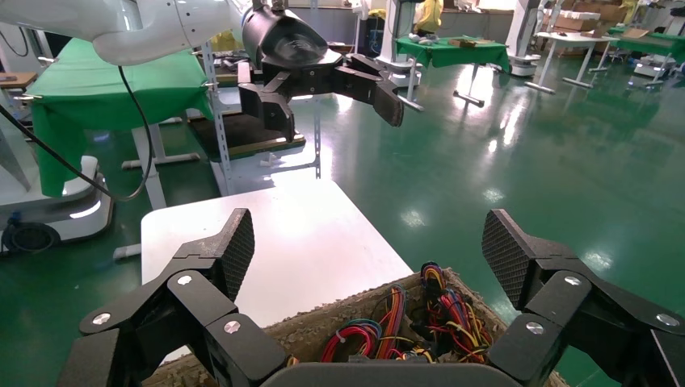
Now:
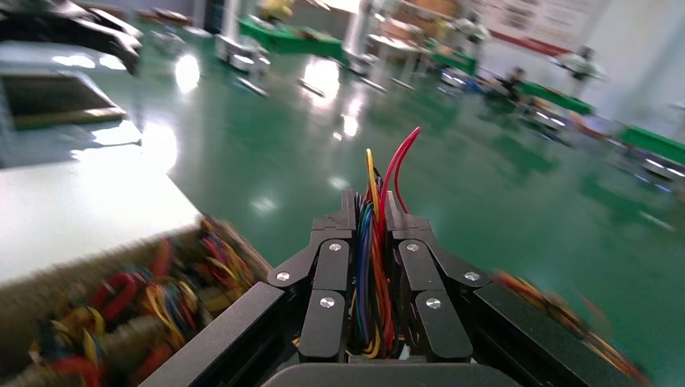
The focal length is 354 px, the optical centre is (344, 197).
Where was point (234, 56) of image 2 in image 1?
[392, 75]
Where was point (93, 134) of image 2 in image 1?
[282, 159]
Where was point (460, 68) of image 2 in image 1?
[660, 53]
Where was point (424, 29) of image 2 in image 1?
[605, 14]
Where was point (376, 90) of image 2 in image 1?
[541, 93]
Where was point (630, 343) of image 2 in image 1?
out of view
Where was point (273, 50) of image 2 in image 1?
[428, 64]
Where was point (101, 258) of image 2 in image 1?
[336, 308]
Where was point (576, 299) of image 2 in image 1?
out of view
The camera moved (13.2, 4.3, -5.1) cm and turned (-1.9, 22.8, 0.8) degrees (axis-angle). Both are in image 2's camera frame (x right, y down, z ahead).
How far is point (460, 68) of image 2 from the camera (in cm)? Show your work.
In image 1: (660, 53)
Lens distortion: small
Corrected for the turn = (660, 53) rotated by (1.9, -22.8, -0.8) degrees = (466, 69)
Disparity in x = 466 - 460 = 6 px, too small to triangulate
Estimated depth ≈ 626.3 cm
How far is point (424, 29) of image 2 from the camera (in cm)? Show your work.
In image 1: (605, 14)
Lens distortion: small
Corrected for the turn = (605, 14) rotated by (1.9, -22.8, -0.8) degrees = (430, 30)
Disparity in x = 430 - 424 = 6 px, too small to triangulate
Estimated depth ≈ 642.9 cm
